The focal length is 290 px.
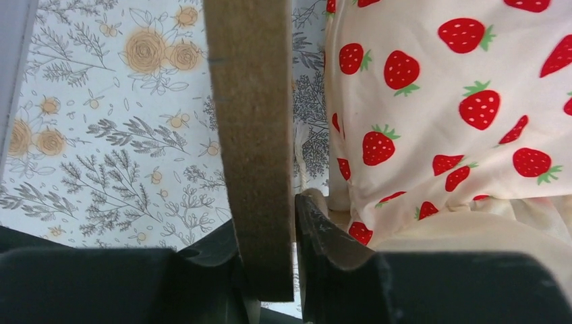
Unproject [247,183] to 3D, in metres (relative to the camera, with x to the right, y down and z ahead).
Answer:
(-0.009, 0.004, 0.063)

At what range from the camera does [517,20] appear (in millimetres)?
114

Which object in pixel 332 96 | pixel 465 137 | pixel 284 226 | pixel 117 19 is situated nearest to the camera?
pixel 284 226

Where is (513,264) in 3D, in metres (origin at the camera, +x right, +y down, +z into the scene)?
(0.026, 0.011, 0.033)

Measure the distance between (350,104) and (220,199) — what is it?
7.97 inches

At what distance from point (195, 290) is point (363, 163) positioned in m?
0.12

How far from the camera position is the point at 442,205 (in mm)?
172

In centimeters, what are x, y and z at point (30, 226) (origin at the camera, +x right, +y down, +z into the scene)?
(-28.3, 6.7, 31.5)

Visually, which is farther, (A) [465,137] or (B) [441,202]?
(B) [441,202]

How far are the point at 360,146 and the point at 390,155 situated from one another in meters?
0.01

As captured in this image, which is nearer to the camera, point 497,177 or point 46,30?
point 497,177

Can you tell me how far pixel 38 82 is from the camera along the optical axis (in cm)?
30.1

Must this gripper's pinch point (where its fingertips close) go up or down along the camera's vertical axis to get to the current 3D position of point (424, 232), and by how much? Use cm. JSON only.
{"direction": "down", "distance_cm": 2.0}

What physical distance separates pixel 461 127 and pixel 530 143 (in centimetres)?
5.7

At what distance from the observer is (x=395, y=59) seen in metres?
0.13

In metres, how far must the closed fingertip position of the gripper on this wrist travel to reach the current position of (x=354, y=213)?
0.04

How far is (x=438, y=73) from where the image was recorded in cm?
12.5

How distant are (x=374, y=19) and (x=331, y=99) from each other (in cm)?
4.3

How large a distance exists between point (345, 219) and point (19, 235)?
0.37 metres

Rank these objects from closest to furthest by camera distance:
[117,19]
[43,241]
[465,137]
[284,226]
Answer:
[284,226]
[465,137]
[117,19]
[43,241]

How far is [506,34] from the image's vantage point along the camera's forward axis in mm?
116

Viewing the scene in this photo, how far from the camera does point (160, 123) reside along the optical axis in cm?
30.0

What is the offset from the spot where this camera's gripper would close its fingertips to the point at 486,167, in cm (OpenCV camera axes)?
(11.7, -1.7, 1.5)

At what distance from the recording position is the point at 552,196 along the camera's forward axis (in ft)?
0.56

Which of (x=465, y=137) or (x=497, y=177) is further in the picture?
(x=497, y=177)

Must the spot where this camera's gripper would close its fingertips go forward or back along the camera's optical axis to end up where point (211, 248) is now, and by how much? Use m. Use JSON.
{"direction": "back", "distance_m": 0.072}

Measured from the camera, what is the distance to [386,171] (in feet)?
0.47
